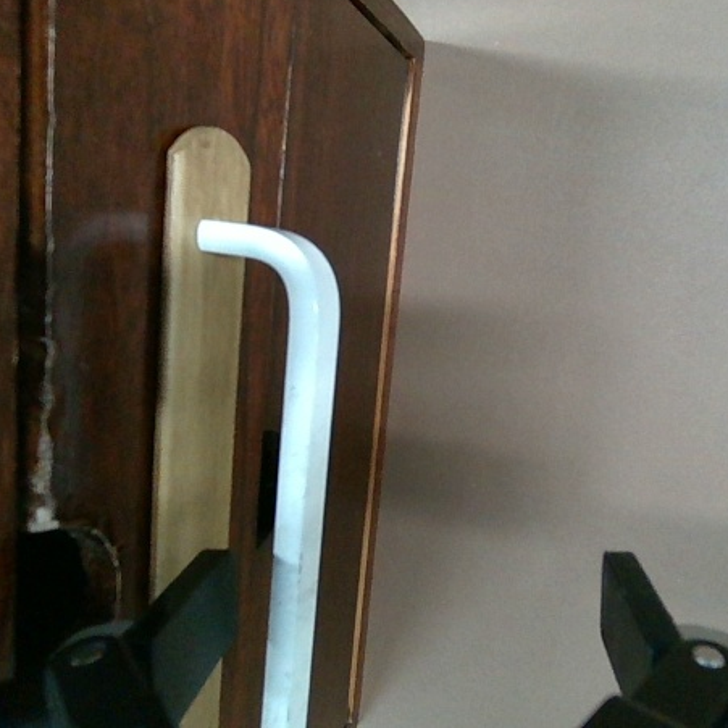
What is the current distance between the fingertips and the drawer at <178, 276>? Give it in centimetres. Answer: Distance is 9.7 centimetres.
